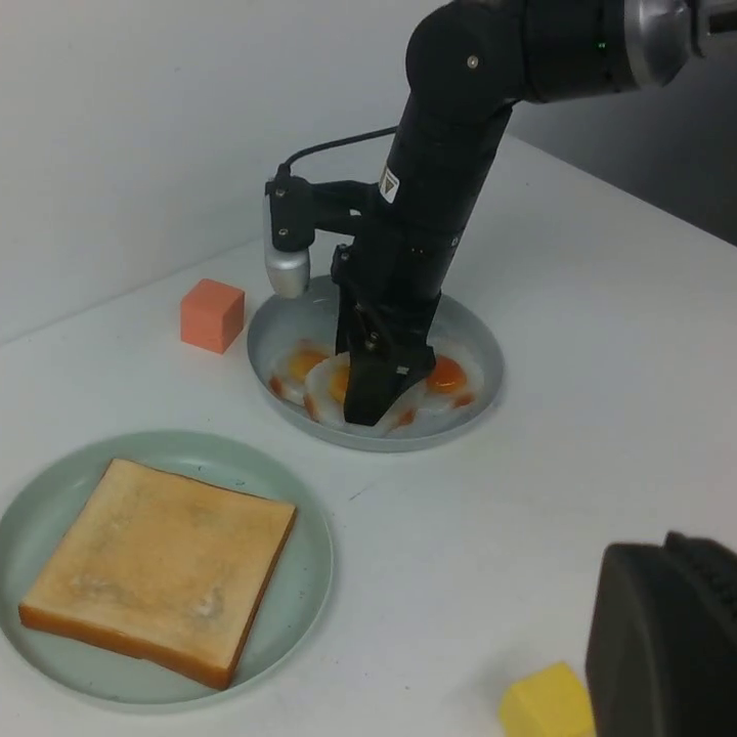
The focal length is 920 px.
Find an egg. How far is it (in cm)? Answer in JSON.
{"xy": [308, 354], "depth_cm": 67.1}
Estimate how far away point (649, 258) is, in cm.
82.6
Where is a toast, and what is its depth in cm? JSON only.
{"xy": [154, 579], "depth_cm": 49.7}
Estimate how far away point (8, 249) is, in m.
0.63
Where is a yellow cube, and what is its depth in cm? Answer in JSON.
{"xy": [558, 689], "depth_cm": 45.3}
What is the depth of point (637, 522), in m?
0.59
